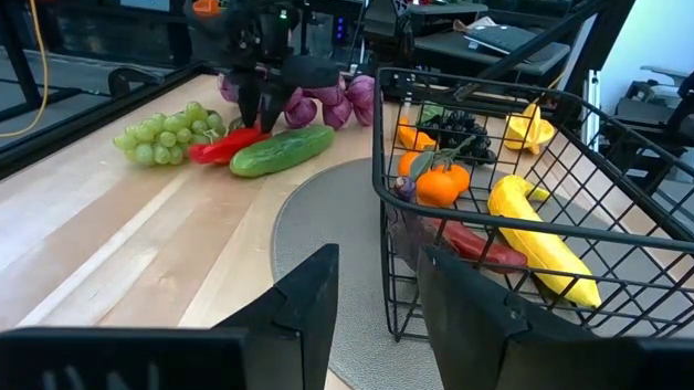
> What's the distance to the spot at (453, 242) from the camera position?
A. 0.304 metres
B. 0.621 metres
A
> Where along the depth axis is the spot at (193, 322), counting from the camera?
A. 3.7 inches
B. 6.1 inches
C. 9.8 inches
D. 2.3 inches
C
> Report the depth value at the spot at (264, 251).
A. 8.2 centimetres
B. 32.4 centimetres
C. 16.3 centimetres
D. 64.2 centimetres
B
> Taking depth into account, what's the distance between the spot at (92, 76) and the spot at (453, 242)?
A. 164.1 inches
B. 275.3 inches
A
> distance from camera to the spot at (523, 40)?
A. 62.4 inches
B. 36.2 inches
B
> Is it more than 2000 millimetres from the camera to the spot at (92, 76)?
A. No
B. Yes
B
